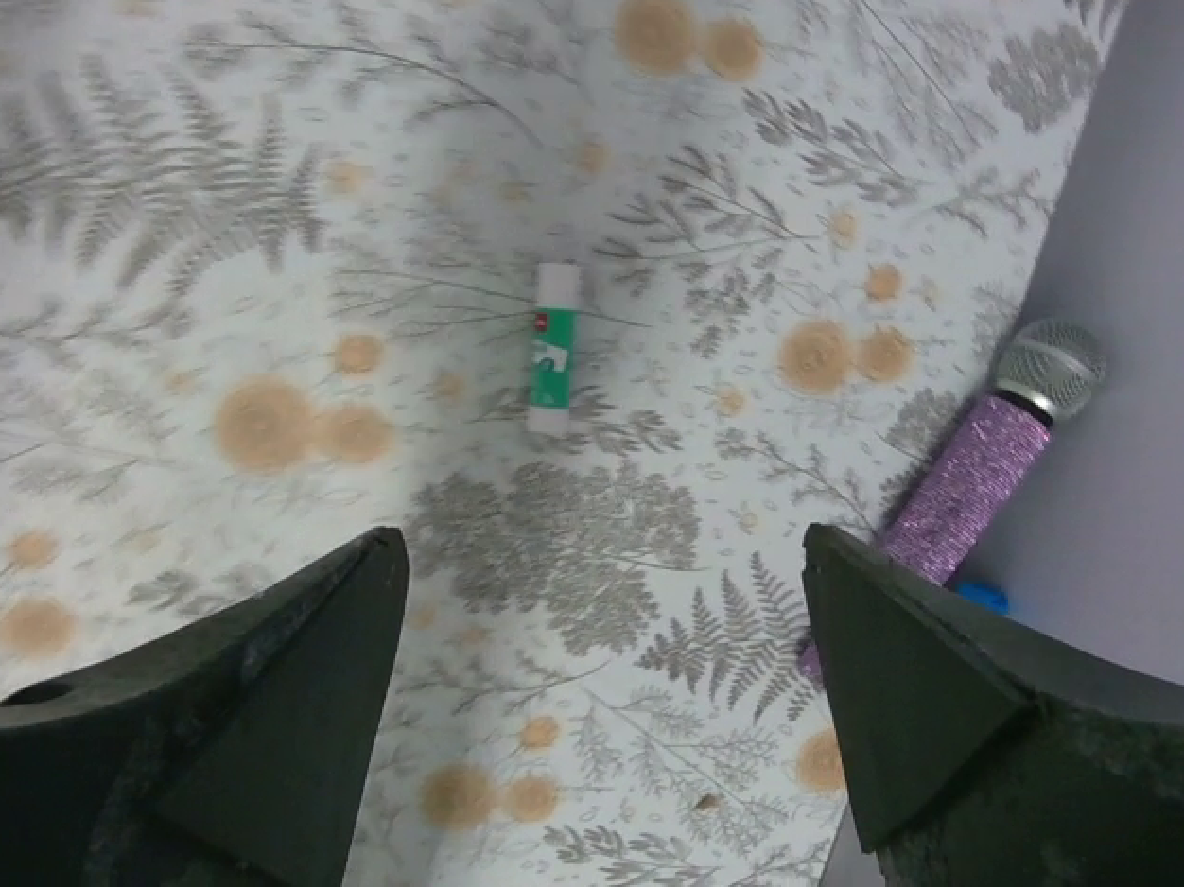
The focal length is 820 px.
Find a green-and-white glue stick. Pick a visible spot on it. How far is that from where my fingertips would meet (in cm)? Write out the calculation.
Where the fingertips would meet: at (602, 543), depth ≈ 14.9 cm
Green-and-white glue stick: at (557, 301), depth ≈ 38.8 cm
Ahead = object depth - fingertip depth = 38.8 - 14.9 = 23.9 cm
Right of the fingertips ≈ -2.3 cm
Down from the fingertips ≈ -8.5 cm
Distance = sqrt(ahead^2 + right^2 + down^2) = sqrt(23.9^2 + (-2.3)^2 + (-8.5)^2) = 25.5 cm
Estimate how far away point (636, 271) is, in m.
0.410
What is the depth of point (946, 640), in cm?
8.8
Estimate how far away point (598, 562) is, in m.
0.433
